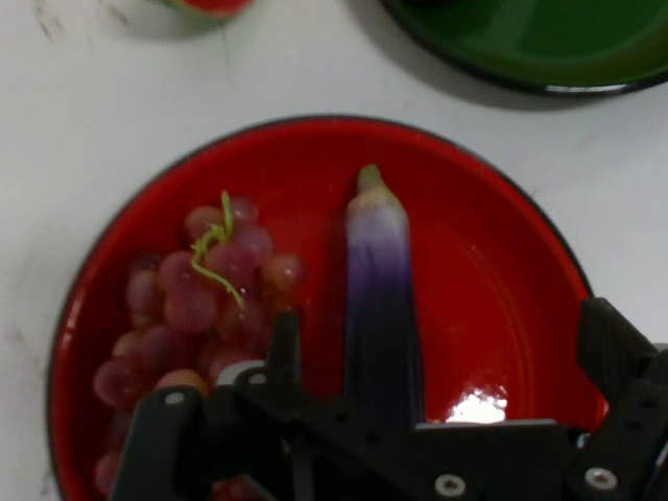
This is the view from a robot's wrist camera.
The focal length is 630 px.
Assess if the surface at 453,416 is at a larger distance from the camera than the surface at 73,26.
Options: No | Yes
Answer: No
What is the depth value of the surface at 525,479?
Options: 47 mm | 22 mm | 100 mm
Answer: 100 mm
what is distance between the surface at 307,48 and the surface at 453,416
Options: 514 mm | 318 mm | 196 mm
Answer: 196 mm
